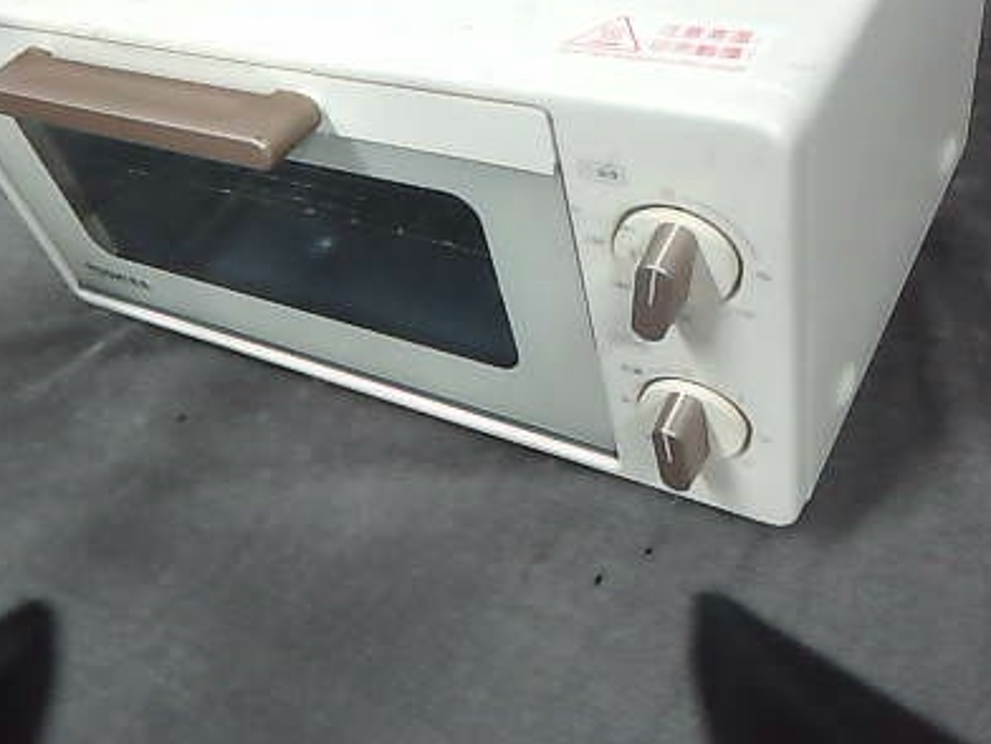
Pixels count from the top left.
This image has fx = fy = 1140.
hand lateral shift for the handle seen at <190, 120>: left by 5.7 centimeters
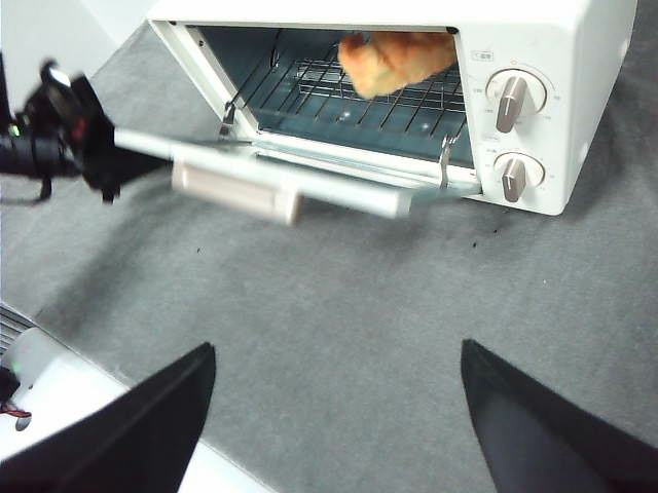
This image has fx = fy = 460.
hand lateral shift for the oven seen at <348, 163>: right by 1.1 centimeters
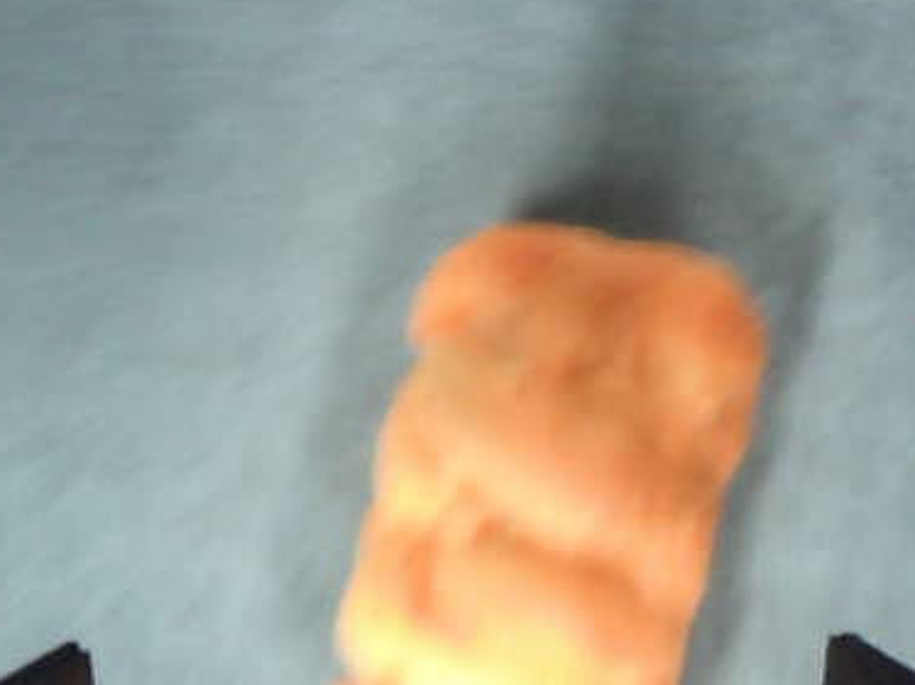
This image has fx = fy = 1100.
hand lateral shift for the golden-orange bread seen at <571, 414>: right by 1.6 centimeters
